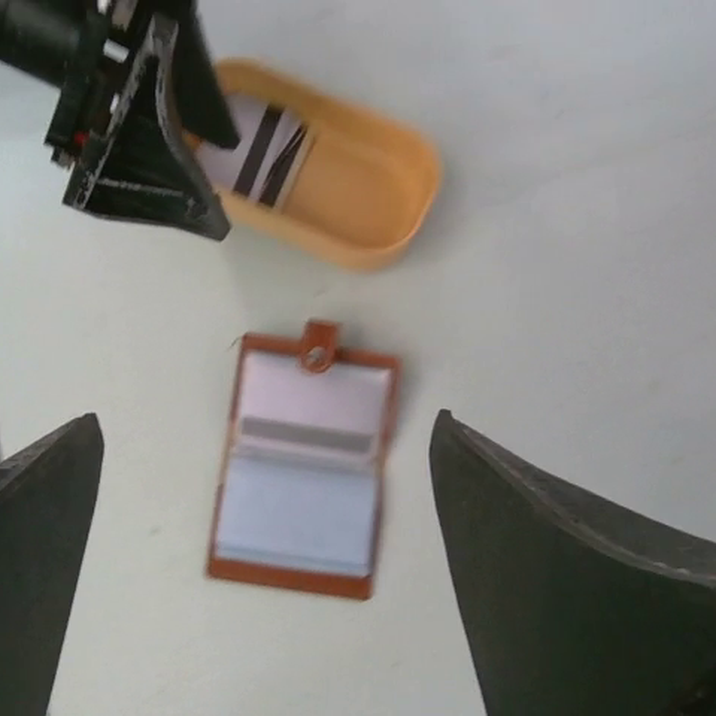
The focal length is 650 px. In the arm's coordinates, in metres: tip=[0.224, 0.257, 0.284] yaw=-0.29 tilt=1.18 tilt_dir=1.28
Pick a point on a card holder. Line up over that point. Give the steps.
Card holder: at (294, 540)
Where the gripper would land: (261, 504)
Error right in the image ≈ 0.021 m
Error up in the image ≈ -0.022 m
Image right, in the arm's axes = (cos(yaw), sin(yaw)) = (cos(-0.29), sin(-0.29)) = (0.958, -0.286)
Image up, in the arm's axes = (-sin(yaw), cos(yaw)) = (0.286, 0.958)
Move = error right × image right + error up × image up = 0.021 × (0.958, -0.286) + (-0.022) × (0.286, 0.958) = (0.014, -0.027) m
New position = tip + move = (0.224, 0.257) + (0.014, -0.027) = (0.238, 0.230) m
Distance to move = √(0.014² + (-0.027)²) = 0.030 m
Lined up to begin with (within 0.02 m)? 0.030 ≥ 0.02, so no
